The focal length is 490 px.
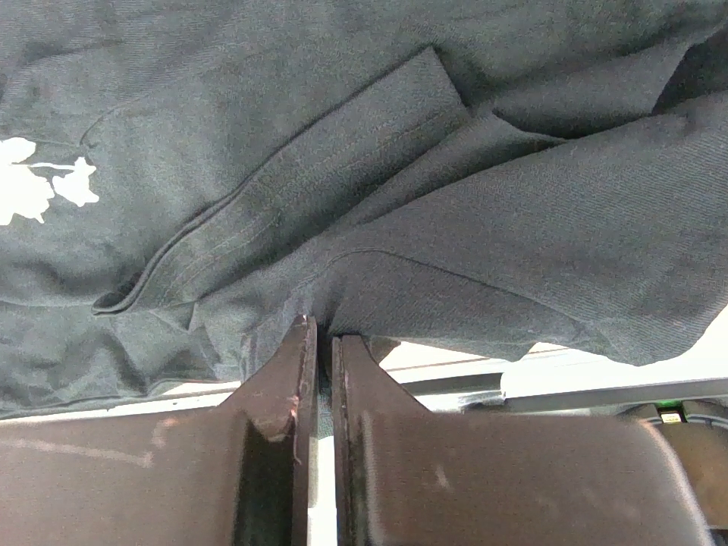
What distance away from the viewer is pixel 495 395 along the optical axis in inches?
10.89

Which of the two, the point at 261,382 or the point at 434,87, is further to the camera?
the point at 434,87

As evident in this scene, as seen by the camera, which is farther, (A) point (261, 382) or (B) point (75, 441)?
(A) point (261, 382)

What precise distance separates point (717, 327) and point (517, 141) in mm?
141

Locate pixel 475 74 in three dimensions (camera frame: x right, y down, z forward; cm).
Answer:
(3.8, -6.8, 17.0)

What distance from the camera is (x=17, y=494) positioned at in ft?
0.097

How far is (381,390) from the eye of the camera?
8.9 centimetres

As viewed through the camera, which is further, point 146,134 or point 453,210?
point 146,134

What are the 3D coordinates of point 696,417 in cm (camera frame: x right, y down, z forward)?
(15.2, 6.6, 23.3)

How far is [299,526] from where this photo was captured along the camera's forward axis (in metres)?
0.064

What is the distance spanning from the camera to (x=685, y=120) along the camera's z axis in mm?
151

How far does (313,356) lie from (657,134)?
0.405 ft

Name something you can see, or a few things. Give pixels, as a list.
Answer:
- black cloth (397,171)

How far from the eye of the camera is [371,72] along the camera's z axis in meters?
0.173

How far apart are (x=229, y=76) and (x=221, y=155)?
0.032m

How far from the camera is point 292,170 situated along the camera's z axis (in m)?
0.190

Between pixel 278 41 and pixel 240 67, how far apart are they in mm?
17

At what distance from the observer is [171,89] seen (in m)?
0.177
